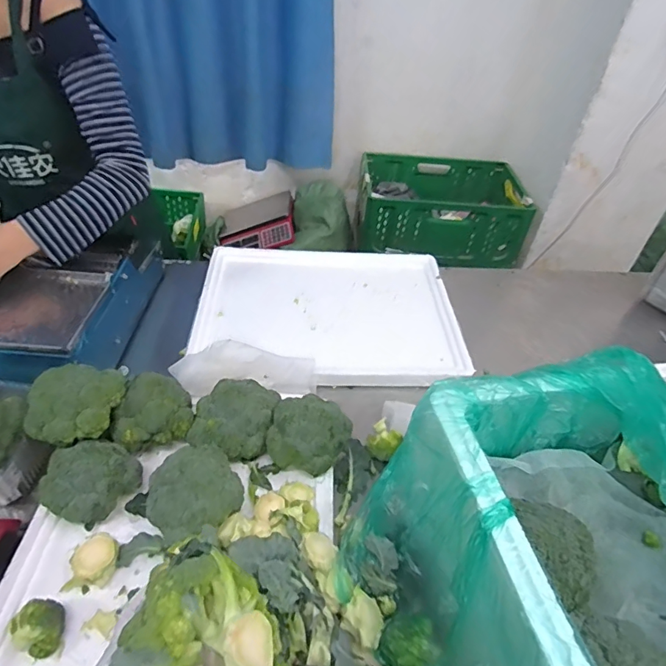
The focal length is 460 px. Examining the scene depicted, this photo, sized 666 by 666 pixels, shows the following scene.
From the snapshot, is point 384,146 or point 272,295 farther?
point 384,146

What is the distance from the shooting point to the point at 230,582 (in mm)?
367

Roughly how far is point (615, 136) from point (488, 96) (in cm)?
44.3

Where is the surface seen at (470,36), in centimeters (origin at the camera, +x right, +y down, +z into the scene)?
(46.1, -99.4, 156.7)

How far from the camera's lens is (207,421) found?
70.0cm

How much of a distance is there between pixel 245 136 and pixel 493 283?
41.05 inches

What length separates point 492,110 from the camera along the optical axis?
5.425ft

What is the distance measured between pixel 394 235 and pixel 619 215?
2.603 feet

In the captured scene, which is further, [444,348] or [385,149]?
[385,149]

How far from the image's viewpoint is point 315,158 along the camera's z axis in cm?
172.2

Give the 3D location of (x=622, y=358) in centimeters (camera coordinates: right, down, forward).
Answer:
(37.8, 3.3, 60.7)

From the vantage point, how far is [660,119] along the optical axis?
4.785 ft

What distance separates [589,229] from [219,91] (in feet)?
4.50

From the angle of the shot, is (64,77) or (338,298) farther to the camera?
(338,298)

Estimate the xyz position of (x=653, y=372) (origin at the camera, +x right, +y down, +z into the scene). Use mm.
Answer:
(388, 48, 564)

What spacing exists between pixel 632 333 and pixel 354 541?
95.6cm

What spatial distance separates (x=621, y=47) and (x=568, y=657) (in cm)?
152.4

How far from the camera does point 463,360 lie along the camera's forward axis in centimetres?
91.8

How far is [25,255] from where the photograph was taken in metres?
0.77

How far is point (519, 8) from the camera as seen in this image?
4.892ft

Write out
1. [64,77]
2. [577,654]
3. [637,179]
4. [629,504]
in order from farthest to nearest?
1. [637,179]
2. [64,77]
3. [629,504]
4. [577,654]

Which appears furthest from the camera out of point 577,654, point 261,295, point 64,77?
point 261,295

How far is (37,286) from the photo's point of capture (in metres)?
0.79
